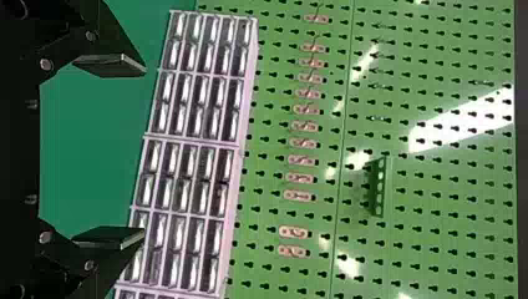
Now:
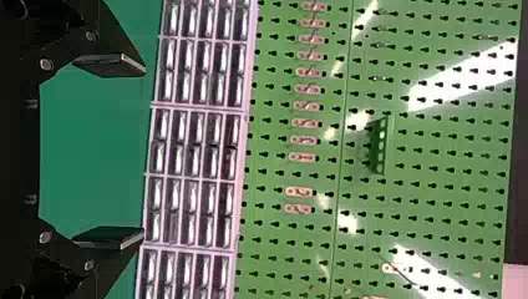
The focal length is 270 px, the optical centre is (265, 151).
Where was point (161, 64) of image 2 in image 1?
[157, 96]
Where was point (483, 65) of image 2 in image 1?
[481, 109]
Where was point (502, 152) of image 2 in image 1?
[507, 198]
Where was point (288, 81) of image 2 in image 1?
[285, 118]
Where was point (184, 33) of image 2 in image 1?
[183, 67]
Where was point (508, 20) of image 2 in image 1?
[502, 67]
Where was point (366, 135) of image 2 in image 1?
[364, 175]
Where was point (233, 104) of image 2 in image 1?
[227, 138]
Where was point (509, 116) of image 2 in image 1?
[512, 161]
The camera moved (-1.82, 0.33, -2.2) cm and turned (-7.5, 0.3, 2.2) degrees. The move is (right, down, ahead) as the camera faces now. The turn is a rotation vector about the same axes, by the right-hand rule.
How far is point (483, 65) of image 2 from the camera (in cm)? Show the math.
Match in image 1: (481, 109)
Lens distortion: small
Without the rotation = (481, 109) rotated by (7.5, -0.3, -2.2) degrees = (483, 64)
Shift in y = 64 - 65 = -1 px, too small to triangulate
Depth ≈ 78.4 cm
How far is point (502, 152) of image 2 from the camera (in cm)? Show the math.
Match in image 1: (507, 198)
Lens distortion: small
Without the rotation = (507, 198) rotated by (7.5, -0.3, -2.2) degrees = (503, 153)
Shift in x = 503 - 502 = 1 px, too small to triangulate
Depth ≈ 77.3 cm
